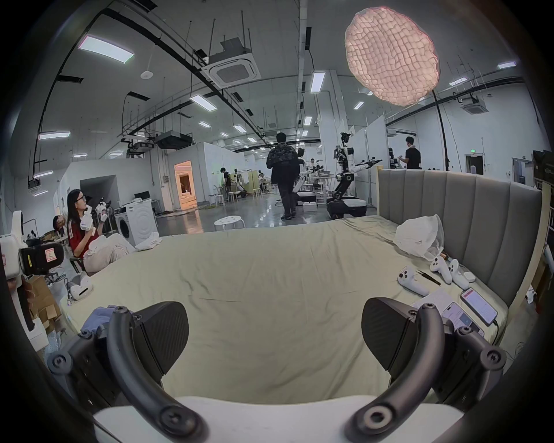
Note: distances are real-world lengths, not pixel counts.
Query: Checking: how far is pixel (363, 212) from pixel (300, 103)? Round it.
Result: Around 20 feet.
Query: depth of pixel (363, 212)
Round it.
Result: Around 8 feet.
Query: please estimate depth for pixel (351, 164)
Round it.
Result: Around 8 feet.
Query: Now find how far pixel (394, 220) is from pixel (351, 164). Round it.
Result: Around 6 feet.
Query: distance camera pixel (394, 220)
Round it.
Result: Around 3 feet.
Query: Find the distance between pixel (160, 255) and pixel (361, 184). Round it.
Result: Around 14 feet.
